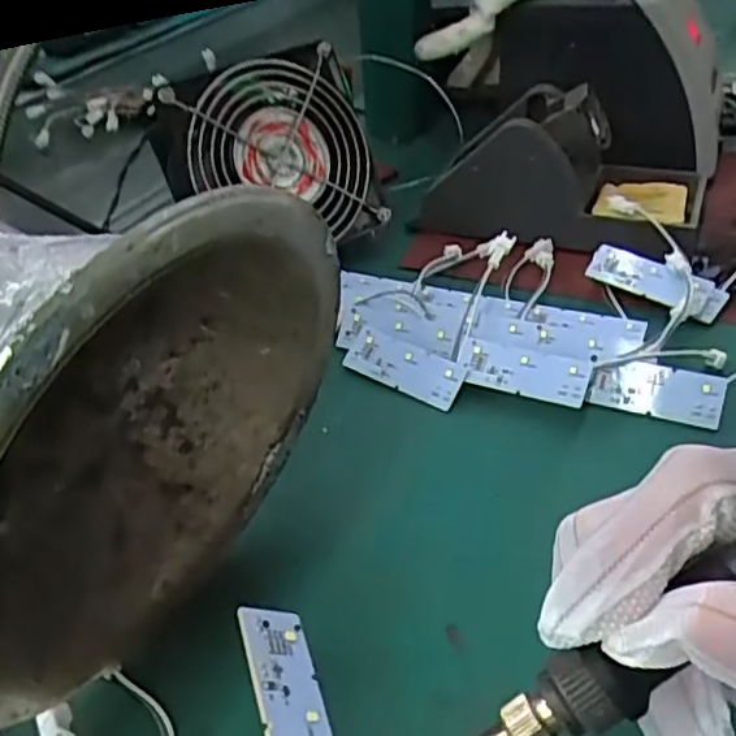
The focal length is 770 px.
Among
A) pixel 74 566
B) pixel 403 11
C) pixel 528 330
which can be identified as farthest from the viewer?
pixel 403 11

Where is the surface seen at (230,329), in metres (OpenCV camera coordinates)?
(-0.052, -0.014, 0.292)

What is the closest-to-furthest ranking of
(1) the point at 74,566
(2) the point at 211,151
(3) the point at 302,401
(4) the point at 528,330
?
(1) the point at 74,566 < (3) the point at 302,401 < (4) the point at 528,330 < (2) the point at 211,151

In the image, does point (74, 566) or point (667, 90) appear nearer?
point (74, 566)

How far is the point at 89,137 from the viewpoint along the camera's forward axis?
749 mm

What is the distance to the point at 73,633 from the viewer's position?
0.863ft

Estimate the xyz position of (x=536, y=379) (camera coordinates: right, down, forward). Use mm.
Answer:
(81, 5, 372)

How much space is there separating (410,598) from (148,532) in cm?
10.4

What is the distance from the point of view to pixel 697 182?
0.50m

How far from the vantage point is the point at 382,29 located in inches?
23.93

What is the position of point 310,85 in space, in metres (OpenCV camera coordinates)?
(-0.035, -0.172, 0.471)

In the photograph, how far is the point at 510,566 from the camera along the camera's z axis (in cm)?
30.3

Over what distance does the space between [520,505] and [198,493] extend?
0.437 ft

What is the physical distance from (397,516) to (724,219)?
339 mm

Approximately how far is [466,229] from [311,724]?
36.5cm

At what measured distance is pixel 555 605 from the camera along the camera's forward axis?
174mm

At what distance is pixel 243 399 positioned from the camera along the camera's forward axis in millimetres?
308

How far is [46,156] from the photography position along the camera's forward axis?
0.78 meters

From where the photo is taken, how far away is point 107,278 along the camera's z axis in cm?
17.3

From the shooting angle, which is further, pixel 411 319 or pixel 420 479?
pixel 411 319

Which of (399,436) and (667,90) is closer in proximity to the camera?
(399,436)

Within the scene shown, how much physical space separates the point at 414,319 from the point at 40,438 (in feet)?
0.67

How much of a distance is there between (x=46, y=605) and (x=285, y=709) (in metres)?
0.10
